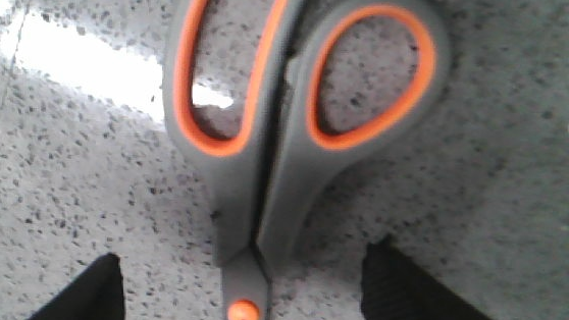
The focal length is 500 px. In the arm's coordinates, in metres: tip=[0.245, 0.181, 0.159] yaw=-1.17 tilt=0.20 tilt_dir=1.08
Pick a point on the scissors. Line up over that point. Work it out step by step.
Scissors: at (268, 137)
Where the gripper would land: (264, 226)
Offset right in the picture ≈ 0.002 m
Offset up in the picture ≈ 0.028 m
Picture right, in the arm's axes = (cos(yaw), sin(yaw)) = (cos(-1.17), sin(-1.17)) = (0.390, -0.921)
Picture up, in the arm's axes = (-sin(yaw), cos(yaw)) = (0.921, 0.390)
Move = offset right × picture right + offset up × picture up = 0.002 × (0.390, -0.921) + 0.028 × (0.921, 0.390) = (0.027, 0.009) m
New position = tip + move = (0.245, 0.181) + (0.027, 0.009) = (0.272, 0.190) m
Length of the move = √(0.027² + 0.009²) = 0.028 m
Already lined up (within 0.02 m)? 0.028 ≥ 0.02, so no
